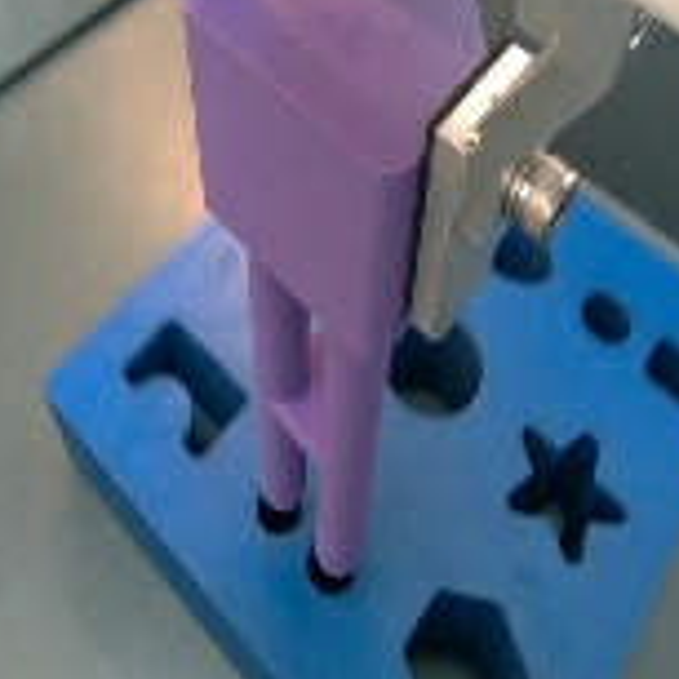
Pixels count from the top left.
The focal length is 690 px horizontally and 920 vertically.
pixel of the blue block: (x=454, y=610)
